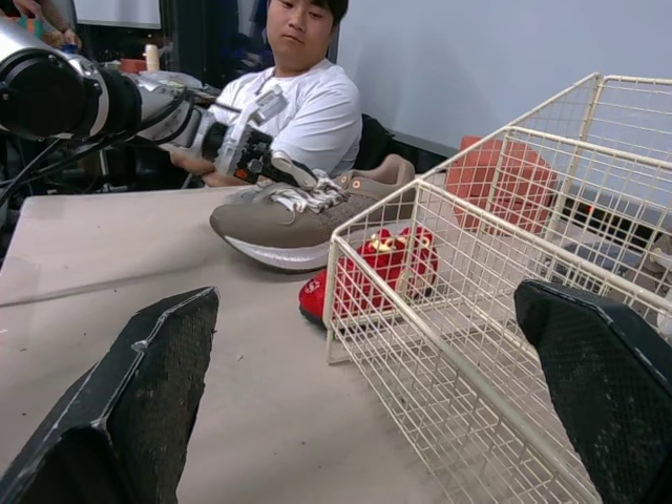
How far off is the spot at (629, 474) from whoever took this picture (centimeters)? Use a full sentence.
The camera depth at the spot at (629, 474) is 6.5 cm.
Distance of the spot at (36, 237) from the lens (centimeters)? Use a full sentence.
The estimated depth of the spot at (36, 237) from the camera is 46.7 cm.
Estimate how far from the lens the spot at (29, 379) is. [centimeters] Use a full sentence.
The spot at (29, 379) lies at roughly 28.0 cm from the camera.
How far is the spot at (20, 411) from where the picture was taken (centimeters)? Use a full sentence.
The spot at (20, 411) is at a depth of 25.7 cm.
